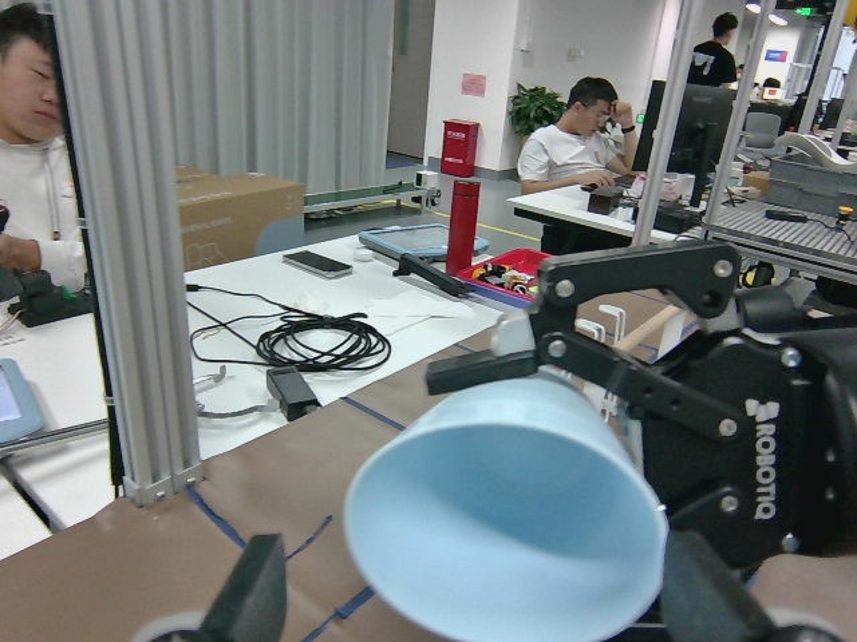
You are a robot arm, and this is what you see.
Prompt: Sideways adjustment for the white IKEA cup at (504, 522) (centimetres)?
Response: 1.1cm right.

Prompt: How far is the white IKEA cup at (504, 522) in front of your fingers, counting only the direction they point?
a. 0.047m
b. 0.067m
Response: a

